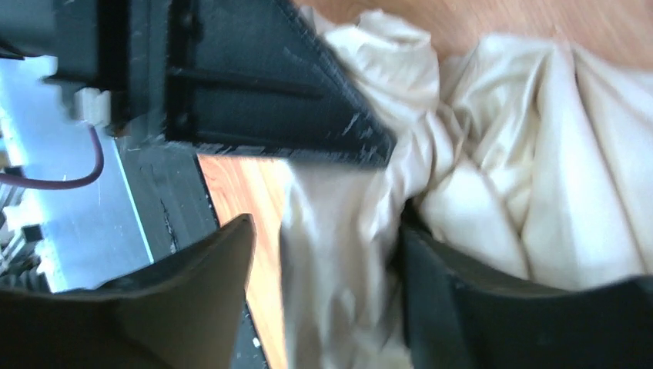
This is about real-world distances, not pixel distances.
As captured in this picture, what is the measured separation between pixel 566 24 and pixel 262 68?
108 mm

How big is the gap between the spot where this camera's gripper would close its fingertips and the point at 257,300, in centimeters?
13.2

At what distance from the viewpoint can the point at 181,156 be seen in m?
0.277

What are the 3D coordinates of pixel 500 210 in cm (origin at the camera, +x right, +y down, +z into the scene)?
(5.6, 0.9, 10.3)

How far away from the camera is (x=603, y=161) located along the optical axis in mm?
90

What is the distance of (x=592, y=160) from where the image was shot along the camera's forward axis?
3.55 inches

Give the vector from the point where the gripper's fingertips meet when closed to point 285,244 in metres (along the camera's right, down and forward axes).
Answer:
(-0.008, 0.006, -0.024)

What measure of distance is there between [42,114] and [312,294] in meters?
0.561

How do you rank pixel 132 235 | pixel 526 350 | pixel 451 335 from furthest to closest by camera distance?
pixel 132 235
pixel 451 335
pixel 526 350

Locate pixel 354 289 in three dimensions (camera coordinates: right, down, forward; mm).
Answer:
(11, 38, 117)

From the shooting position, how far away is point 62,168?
467 millimetres

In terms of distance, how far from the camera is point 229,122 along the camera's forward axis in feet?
0.361

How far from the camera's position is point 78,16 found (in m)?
0.085

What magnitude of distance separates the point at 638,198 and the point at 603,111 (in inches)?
0.99

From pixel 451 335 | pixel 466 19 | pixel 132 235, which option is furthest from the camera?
pixel 132 235

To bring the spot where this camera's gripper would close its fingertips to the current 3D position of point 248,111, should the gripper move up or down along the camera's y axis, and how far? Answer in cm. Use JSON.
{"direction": "up", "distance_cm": 4.2}

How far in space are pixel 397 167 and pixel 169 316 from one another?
8.1 cm

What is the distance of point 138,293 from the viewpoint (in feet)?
0.199

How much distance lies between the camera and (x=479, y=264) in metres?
0.088

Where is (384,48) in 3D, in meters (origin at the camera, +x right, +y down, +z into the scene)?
(0.020, -0.044, 0.109)

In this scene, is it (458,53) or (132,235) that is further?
(132,235)

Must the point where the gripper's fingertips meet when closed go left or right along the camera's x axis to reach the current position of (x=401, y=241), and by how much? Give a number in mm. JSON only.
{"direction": "right", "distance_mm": 35}

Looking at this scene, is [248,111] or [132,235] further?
[132,235]

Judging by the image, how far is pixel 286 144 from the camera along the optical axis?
11.4 cm

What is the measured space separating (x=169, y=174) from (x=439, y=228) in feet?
0.822

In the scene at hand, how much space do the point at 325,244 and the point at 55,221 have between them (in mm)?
605
